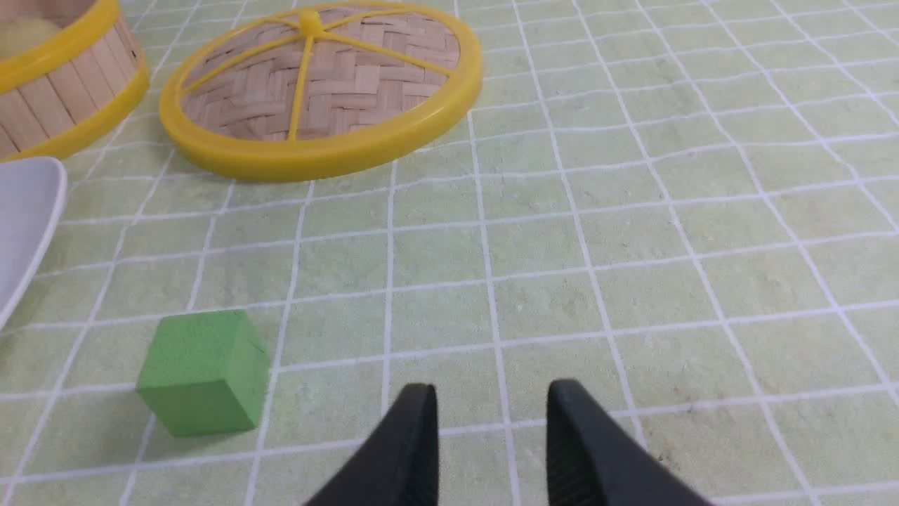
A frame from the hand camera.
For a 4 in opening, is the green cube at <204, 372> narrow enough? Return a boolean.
True
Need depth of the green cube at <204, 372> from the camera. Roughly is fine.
Approximately 9 in
